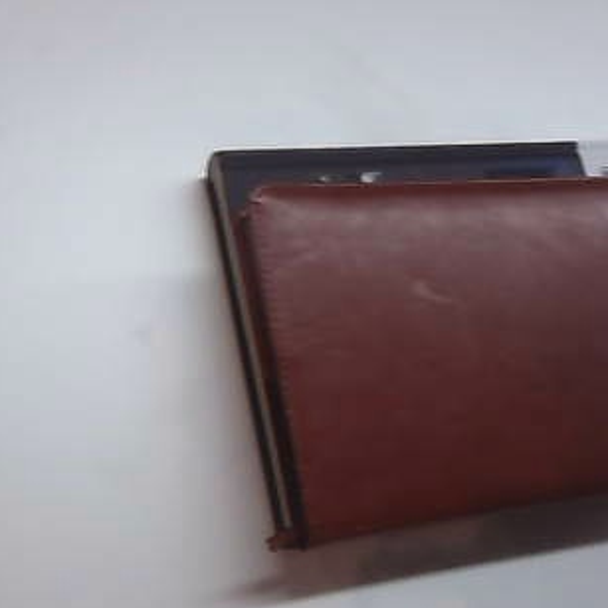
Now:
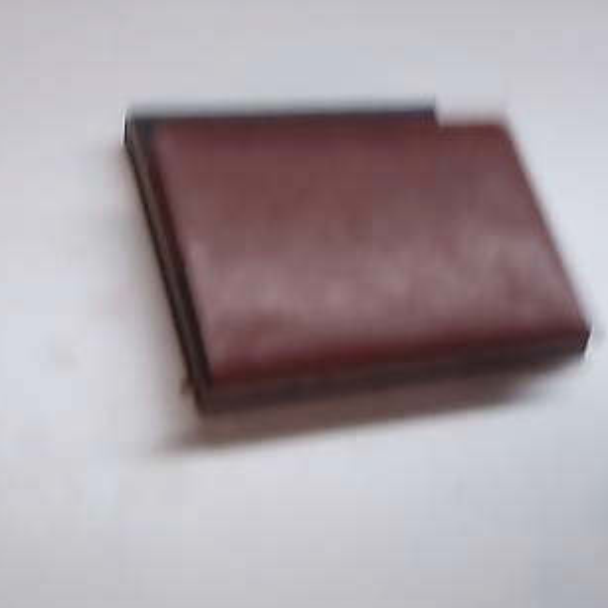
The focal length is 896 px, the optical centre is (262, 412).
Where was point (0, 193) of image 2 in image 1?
[51, 252]
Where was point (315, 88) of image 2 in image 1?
[433, 110]
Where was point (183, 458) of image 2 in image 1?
[258, 607]
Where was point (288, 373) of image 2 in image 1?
[396, 526]
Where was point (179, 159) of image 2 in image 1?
[278, 236]
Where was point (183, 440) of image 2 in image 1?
[258, 584]
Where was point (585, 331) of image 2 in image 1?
out of view
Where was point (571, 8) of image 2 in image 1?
out of view
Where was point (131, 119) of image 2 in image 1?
[217, 165]
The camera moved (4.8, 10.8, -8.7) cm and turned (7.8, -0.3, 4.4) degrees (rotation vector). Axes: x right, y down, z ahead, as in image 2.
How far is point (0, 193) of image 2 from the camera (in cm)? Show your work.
Same point in image 1: (51, 252)
Lens distortion: small
Corrected for the turn = (51, 252) rotated by (-7.8, 0.3, -4.4) degrees = (52, 392)
Shift in y = 392 - 193 = 199 px
Pixels from centre = 392 - 412 = -20 px
Depth = (focal length · move down - pixels from centre · move ahead) / shift = (896 · 10.8 - (-20) · (-8.7)) / 199 = (9676.8 - 174) / 199 = 9502.8 / 199 = 47.8 cm
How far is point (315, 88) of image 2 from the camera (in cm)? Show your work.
Same point in image 1: (433, 110)
Lens distortion: small
Corrected for the turn = (433, 110) rotated by (-7.8, 0.3, -4.4) degrees = (413, 229)
Shift in y = 229 - 88 = 141 px
Pixels from centre = 229 - 412 = -183 px
Depth = (focal length · move down - pixels from centre · move ahead) / shift = (896 · 10.8 - (-183) · (-8.7)) / 141 = (9676.8 - 1592.1) / 141 = 8084.7 / 141 = 57.3 cm
